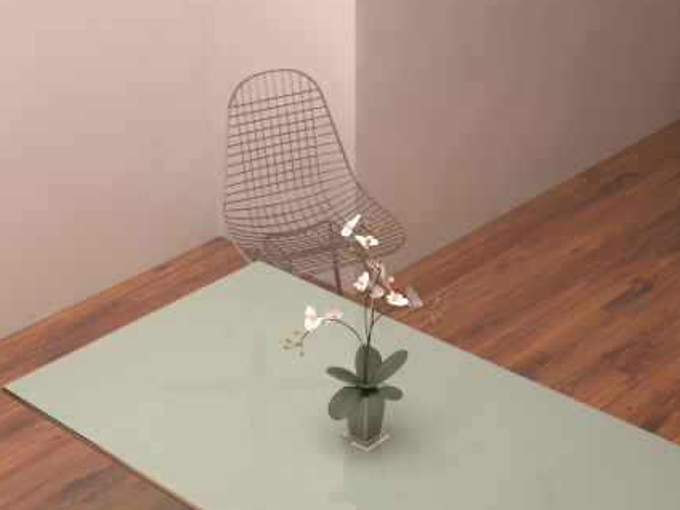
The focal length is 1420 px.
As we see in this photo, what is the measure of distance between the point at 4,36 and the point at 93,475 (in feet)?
4.74

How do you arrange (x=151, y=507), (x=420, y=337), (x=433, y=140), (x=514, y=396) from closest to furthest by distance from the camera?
(x=514, y=396), (x=420, y=337), (x=151, y=507), (x=433, y=140)

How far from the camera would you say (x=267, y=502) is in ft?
10.4

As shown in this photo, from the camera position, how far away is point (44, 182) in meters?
4.85

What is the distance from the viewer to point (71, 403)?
11.6 feet

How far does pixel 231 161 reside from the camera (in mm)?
5383

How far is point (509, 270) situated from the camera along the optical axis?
5.32 meters

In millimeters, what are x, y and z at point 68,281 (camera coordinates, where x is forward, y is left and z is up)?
(5065, 979, -94)

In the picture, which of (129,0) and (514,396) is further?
(129,0)

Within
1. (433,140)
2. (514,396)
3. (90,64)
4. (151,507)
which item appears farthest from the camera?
(433,140)

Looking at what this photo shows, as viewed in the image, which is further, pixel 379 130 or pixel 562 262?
pixel 562 262

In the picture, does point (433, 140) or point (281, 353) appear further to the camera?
point (433, 140)

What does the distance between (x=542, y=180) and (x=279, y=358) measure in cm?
244

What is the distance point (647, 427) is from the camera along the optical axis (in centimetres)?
441

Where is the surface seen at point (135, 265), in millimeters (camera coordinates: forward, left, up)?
(5297, 767, -39)

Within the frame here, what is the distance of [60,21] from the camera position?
470 centimetres

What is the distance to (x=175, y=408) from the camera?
351 cm

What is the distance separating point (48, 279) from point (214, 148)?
2.80ft

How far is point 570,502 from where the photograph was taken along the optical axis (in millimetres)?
3161

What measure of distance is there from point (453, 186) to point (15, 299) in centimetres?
169

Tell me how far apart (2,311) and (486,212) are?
194 centimetres

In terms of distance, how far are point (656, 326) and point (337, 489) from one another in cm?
208

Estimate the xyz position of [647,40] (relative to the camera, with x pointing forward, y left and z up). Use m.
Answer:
(6.13, -1.27, 0.87)
